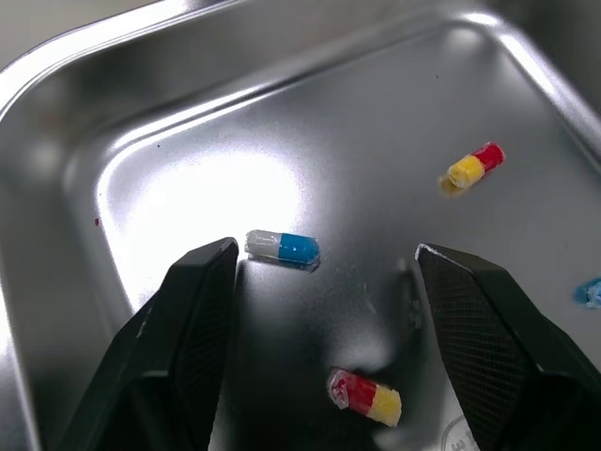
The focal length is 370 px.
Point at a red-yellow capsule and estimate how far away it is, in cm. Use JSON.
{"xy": [472, 166], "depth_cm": 12.0}
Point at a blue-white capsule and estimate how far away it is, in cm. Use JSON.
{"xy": [283, 246], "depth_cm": 11.0}
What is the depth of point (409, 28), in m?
0.142
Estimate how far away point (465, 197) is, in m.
0.125
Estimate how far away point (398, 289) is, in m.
0.114
